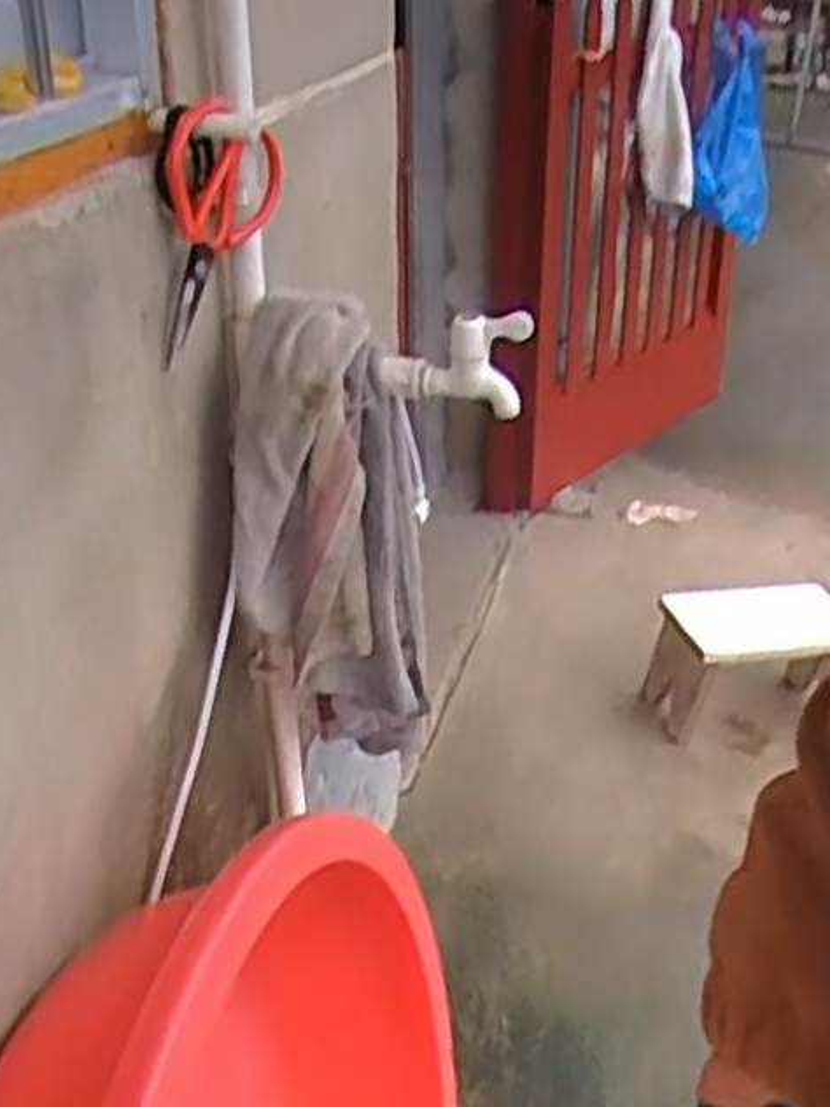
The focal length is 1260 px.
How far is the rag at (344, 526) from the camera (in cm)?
103.4
